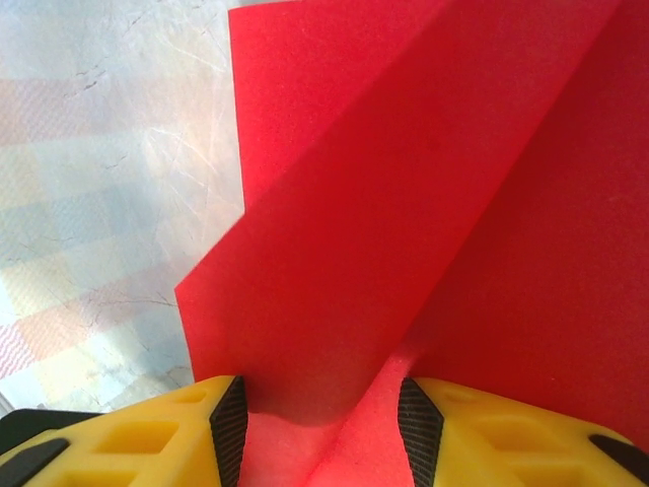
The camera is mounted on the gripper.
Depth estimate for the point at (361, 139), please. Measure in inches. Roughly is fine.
Its depth is about 3 in.
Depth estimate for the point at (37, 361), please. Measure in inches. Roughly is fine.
Its depth is about 12 in.
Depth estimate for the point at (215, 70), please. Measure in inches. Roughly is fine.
Its depth is about 4 in.
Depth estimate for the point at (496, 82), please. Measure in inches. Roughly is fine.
Its depth is about 2 in.
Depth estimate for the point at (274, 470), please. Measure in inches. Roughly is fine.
Its depth is about 4 in.
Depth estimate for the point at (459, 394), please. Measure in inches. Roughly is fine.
Its depth is about 3 in.
